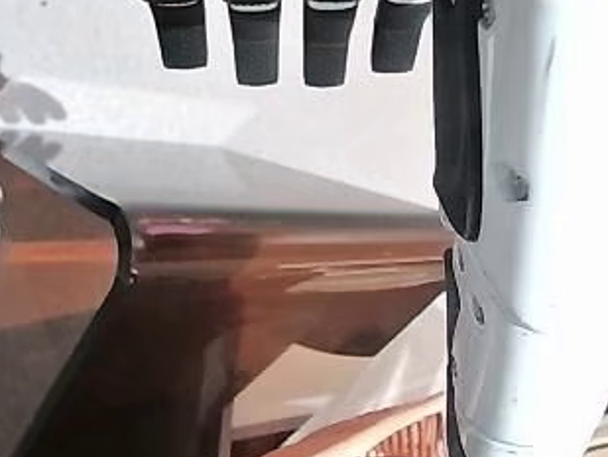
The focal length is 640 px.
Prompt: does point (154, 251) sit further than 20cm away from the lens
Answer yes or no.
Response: Yes.

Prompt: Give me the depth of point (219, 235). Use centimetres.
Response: About 32.4cm from the camera.

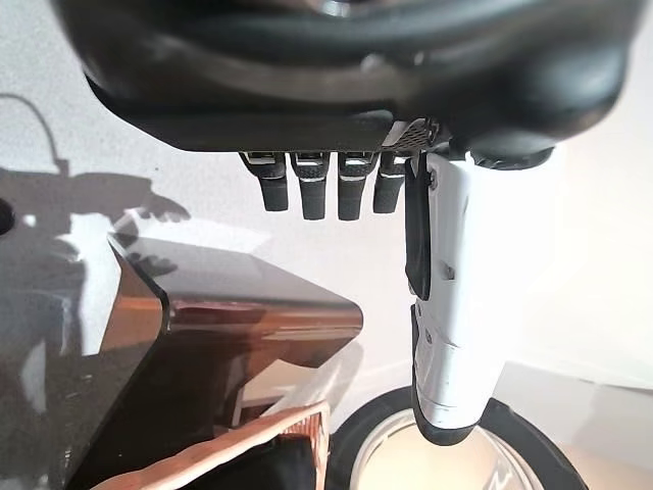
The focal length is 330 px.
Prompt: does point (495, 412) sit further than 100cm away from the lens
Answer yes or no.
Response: No.

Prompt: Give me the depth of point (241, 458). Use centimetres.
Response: About 29.7cm from the camera.

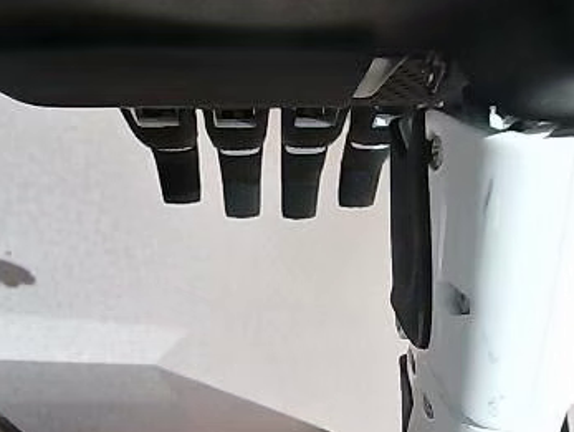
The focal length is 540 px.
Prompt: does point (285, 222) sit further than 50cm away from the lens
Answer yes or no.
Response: Yes.

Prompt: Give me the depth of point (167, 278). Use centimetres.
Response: About 77.2cm from the camera.

